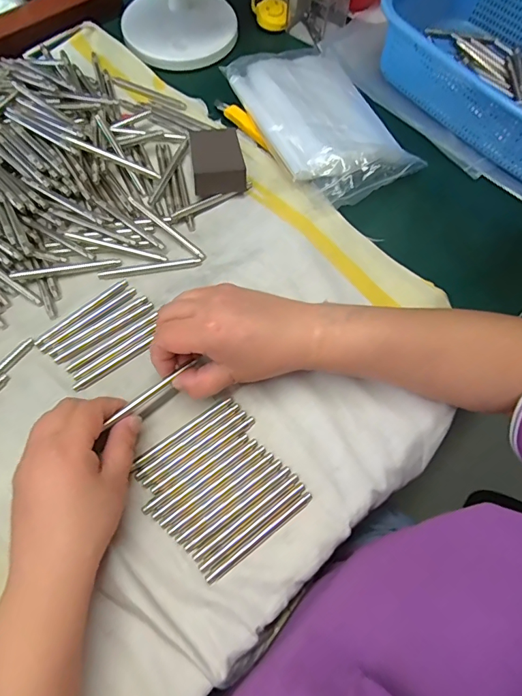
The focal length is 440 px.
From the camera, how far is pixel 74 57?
0.51 metres

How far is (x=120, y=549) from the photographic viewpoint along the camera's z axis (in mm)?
313

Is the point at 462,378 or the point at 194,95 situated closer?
the point at 462,378

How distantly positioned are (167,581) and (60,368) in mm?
187

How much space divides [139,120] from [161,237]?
0.528 feet

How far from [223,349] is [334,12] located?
505 millimetres

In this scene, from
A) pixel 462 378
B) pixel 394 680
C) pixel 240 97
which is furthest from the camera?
pixel 240 97

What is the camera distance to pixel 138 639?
0.29 metres

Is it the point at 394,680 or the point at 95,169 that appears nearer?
the point at 394,680

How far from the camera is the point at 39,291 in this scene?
0.39 m

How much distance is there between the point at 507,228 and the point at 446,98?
0.15 meters

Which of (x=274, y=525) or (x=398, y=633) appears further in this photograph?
(x=274, y=525)

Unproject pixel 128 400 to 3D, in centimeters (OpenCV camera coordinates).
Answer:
(-10.8, 4.2, 35.7)

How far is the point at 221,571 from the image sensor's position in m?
0.31

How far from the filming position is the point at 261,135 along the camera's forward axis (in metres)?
0.46

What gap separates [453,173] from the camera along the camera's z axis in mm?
467

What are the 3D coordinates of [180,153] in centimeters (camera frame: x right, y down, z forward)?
(-8.4, -20.2, 45.7)

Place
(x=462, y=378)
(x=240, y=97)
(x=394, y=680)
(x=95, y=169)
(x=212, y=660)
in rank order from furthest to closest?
1. (x=240, y=97)
2. (x=95, y=169)
3. (x=462, y=378)
4. (x=212, y=660)
5. (x=394, y=680)

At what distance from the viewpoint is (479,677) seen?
8.21 inches

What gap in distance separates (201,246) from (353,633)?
33.0 centimetres

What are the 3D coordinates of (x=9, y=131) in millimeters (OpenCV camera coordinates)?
(-250, -216, 439)

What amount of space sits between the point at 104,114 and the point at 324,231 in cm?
26.6

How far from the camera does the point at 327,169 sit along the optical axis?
41.8 centimetres
